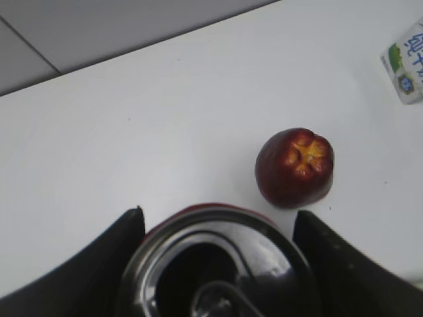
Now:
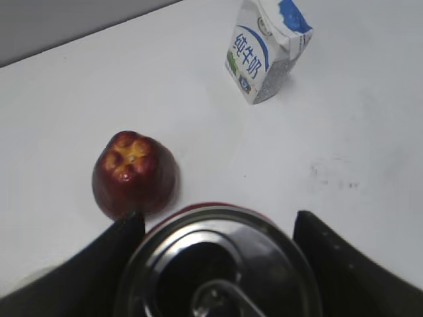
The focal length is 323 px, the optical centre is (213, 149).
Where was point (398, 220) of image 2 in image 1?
out of view
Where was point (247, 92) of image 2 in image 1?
[406, 92]
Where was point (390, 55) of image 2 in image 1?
out of view
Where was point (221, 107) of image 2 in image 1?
[372, 103]
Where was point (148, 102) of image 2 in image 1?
[300, 90]
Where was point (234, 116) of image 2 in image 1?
[385, 115]
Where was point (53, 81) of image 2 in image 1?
[214, 59]
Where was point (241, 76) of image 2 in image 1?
[405, 75]
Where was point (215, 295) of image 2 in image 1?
moved
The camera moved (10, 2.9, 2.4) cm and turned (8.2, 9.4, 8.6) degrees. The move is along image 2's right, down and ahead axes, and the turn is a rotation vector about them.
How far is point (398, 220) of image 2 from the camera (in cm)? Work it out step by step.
Same point in image 1: out of view, so can't triangulate
Depth ≈ 33.9 cm
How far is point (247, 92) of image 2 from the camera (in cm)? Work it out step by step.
Same point in image 1: (406, 92)
Lens distortion: small
With the camera's turn undone = (406, 92) rotated by (-8.2, -9.4, -8.6) degrees = (331, 120)
Shift in x = 331 − 247 = 84 px
Pixels from centre = 331 − 213 = 118 px
Depth = (focal length × move right − pixels from centre × move ahead) / shift = (323 × 10 − 118 × 2.4) / 84 = (3230 − 283.2) / 84 = 2946.8 / 84 = 35.1 cm
